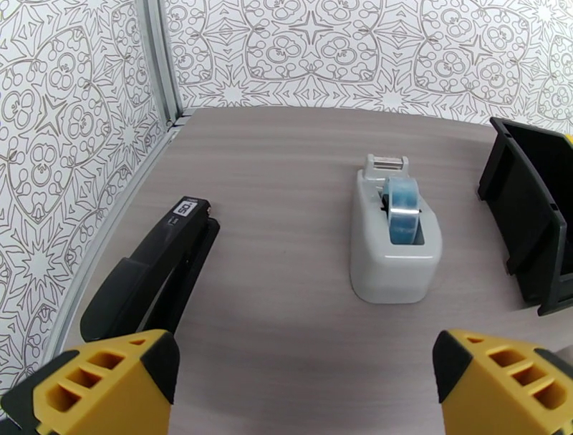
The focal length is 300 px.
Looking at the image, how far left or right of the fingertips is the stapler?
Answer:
8.6 centimeters left, roughly.
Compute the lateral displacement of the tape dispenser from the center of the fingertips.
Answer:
6.0 centimeters right or so.
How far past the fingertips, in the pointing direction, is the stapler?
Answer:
Something like 6.8 centimeters.
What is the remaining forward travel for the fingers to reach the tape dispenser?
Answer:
Roughly 9.9 centimeters.
